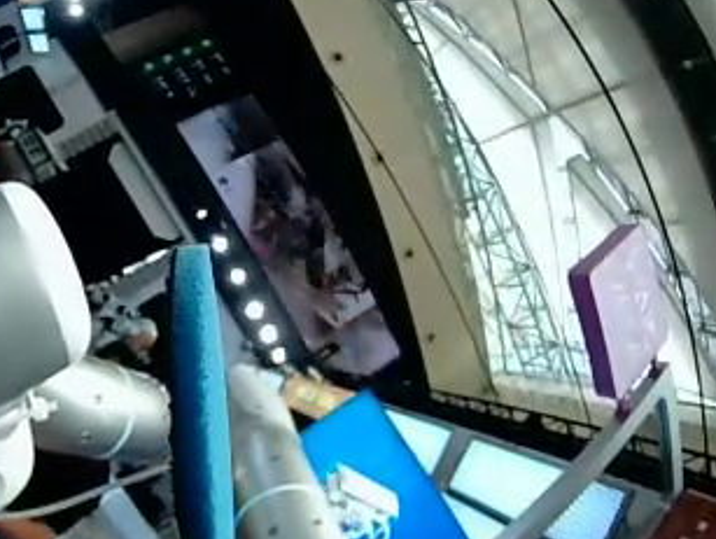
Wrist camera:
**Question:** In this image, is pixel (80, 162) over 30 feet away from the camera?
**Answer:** No

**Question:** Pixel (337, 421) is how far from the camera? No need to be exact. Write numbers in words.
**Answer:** Five feet

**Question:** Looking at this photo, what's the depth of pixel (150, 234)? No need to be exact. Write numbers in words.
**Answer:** Nineteen feet

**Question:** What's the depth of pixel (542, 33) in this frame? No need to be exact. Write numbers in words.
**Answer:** Sixteen feet

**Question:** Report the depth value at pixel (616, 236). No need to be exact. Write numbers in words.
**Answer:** Seven feet

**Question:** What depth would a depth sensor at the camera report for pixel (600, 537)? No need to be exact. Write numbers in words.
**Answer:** Seven feet

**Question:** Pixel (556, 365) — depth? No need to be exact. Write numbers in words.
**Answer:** Eighteen feet

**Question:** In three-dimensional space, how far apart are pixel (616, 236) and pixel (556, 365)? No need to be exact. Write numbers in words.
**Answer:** Thirteen feet

